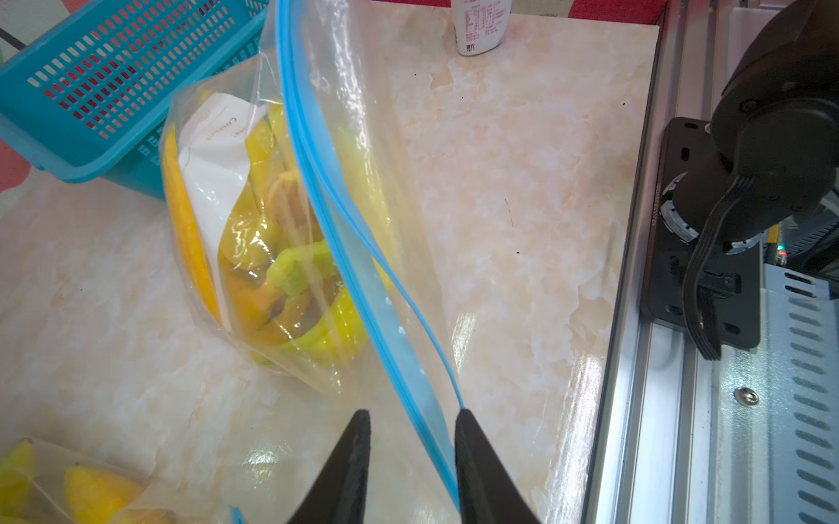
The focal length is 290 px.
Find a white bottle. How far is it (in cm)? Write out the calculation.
Location: (487, 22)
Endpoints: (455, 27), (506, 27)
Span in the image = 506 - 455 = 51 px
True span: about 6.4 cm
Distance from the camera = focal length * true span / span in the image = 290 * 6.4 / 51 = 36.4 cm
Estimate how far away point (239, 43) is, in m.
0.276
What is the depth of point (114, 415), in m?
0.255
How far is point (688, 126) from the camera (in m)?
0.286
